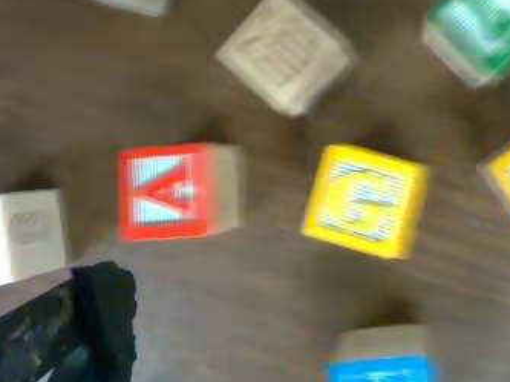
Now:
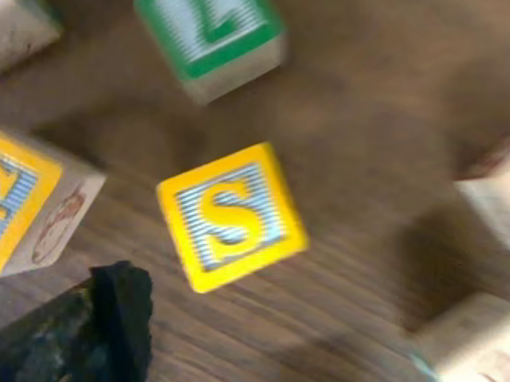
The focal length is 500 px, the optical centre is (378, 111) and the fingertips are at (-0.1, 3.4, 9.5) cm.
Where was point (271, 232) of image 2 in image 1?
out of view
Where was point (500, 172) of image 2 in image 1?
out of view
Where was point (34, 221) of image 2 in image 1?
[409, 212]
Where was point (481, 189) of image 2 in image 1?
out of view
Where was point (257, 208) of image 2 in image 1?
out of view
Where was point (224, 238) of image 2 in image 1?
out of view
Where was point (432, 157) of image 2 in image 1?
out of view
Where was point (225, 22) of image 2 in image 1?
[502, 15]
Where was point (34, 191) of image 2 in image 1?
[403, 189]
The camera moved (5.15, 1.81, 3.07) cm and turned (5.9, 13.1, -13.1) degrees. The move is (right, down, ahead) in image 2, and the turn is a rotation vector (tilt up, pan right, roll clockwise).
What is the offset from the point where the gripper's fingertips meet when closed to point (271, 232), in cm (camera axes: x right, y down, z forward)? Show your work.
Match in image 1: out of view, so can't triangulate
Estimated depth: about 13.3 cm
Right of the camera = (x - centre x) * depth / focal length = (271 - 378) * 13.3 / 500 = -2.8 cm
Down from the camera = (y - centre y) * depth / focal length = (232 - 111) * 13.3 / 500 = 3.2 cm
From the fingertips = (right, down, depth) - fingertips = (-2.8, 3.2, 13.3) - (-0.1, 3.4, 9.5) = (-2.7, -0.2, 3.8) cm
Between the fingers? no
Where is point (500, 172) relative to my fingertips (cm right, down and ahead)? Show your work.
Match in image 1: out of view, so can't triangulate
Estimated depth: about 15.0 cm
Right of the camera = (x - centre x) * depth / focal length = (500 - 378) * 15.0 / 500 = 3.7 cm
Down from the camera = (y - centre y) * depth / focal length = (172 - 111) * 15.0 / 500 = 1.8 cm
From the fingertips = (right, down, depth) - fingertips = (3.7, 1.8, 15.0) - (-0.1, 3.4, 9.5) = (3.8, -1.6, 5.5) cm
Between the fingers? no
